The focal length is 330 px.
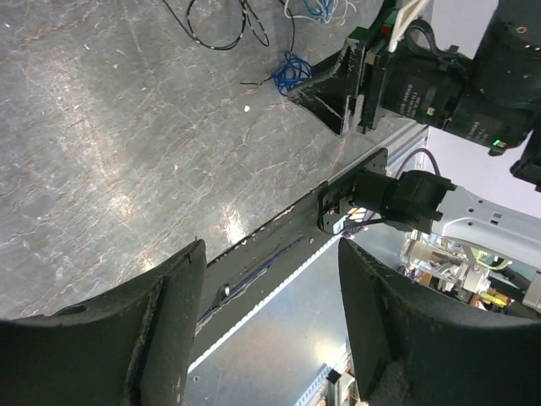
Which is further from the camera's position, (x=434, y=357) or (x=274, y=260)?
(x=274, y=260)

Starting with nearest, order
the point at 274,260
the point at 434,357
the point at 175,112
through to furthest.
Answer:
the point at 434,357 → the point at 175,112 → the point at 274,260

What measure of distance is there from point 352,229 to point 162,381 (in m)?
0.537

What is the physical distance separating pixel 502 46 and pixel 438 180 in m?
0.291

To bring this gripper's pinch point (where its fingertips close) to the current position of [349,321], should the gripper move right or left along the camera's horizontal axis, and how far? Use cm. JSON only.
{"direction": "right", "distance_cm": 3.1}

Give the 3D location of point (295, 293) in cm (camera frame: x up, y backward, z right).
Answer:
(-14.4, -53.4, 3.2)

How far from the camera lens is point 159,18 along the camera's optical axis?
253 millimetres

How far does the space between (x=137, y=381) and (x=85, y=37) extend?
0.233 m

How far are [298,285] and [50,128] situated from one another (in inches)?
16.14

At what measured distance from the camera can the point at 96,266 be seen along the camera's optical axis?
279 millimetres

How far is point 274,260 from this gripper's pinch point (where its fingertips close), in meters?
0.319

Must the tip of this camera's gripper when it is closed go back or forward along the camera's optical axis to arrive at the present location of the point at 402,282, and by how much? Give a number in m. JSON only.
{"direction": "back", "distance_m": 0.054}

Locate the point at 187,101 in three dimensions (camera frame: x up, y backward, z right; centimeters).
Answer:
(9.1, -29.3, -7.8)

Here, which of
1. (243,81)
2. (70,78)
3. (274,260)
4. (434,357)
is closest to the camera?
(434,357)

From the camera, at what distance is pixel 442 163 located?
76.2cm

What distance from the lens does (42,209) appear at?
236mm

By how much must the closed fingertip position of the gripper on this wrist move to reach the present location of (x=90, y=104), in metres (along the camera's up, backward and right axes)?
(0.091, -0.089, -0.131)

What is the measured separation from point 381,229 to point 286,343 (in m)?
0.324

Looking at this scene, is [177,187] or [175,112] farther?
[177,187]

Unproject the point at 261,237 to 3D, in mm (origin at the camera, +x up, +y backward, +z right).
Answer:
(-43, -429, -18)

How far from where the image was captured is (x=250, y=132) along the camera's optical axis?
36.0cm

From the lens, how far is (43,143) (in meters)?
0.224

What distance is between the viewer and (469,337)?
0.050 meters

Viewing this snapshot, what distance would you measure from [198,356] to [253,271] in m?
0.124

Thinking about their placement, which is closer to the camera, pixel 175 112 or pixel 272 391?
pixel 175 112

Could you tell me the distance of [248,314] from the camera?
0.457m

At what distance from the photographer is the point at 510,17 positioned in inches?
7.19
